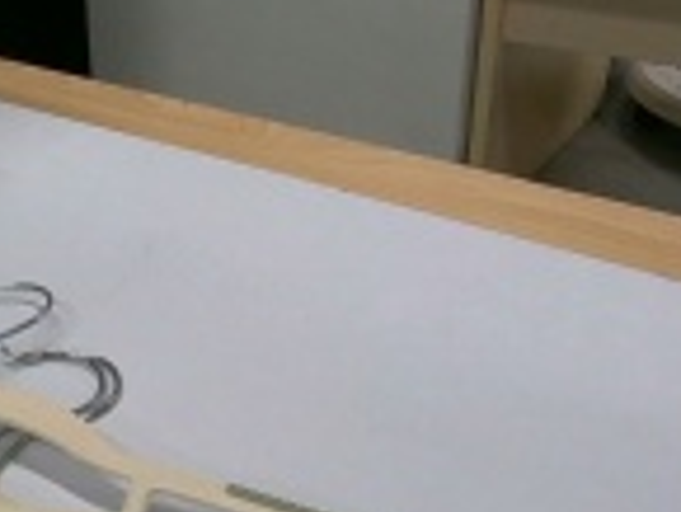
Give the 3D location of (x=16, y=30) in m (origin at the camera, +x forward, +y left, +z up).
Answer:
(1.496, 0.482, 0.338)

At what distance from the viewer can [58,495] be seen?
12.83 inches

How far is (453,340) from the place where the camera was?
413 mm

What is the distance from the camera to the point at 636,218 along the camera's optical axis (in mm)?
538

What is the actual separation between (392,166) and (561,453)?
0.865 ft

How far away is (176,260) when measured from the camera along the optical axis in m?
0.462

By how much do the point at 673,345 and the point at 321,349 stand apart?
0.131m

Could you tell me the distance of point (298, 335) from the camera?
41.2 centimetres

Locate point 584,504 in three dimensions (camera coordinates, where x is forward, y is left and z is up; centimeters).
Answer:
(33.6, -7.5, -7.9)

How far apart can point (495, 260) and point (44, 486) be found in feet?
0.740

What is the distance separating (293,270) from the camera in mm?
455

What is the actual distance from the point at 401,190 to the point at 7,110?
0.246 m

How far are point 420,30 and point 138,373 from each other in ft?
4.258

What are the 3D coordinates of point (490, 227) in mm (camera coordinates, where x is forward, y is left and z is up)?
(528, -70, 13)

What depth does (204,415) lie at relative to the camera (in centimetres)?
36.7

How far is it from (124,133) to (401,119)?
1.098m

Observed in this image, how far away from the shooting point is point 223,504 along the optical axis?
0.324m

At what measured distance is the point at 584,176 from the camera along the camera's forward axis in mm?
1907
